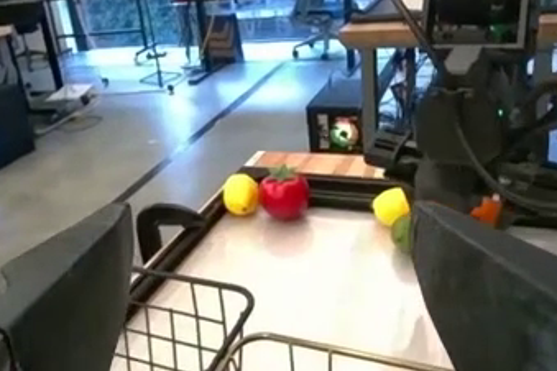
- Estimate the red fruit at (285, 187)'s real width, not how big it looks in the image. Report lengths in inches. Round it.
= 3
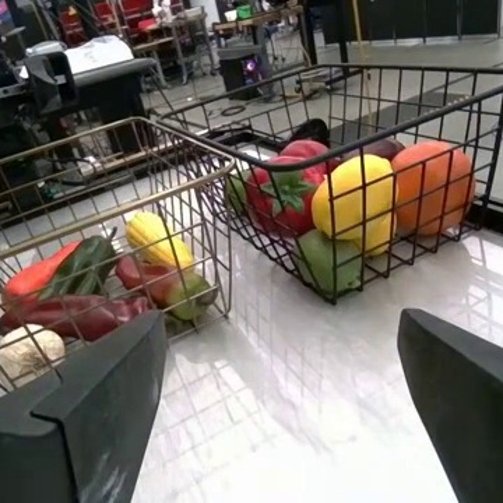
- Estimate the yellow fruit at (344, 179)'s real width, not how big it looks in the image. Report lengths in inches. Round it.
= 2
